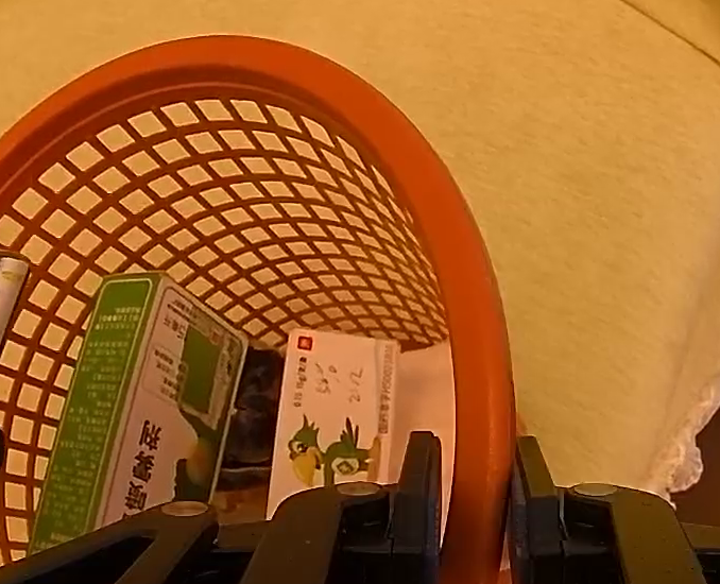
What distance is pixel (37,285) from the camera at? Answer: 238 mm
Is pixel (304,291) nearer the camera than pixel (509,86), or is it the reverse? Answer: Pixel (304,291)
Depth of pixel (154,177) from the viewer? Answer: 223 mm
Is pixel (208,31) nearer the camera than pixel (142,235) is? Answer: No
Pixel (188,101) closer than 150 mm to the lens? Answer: No
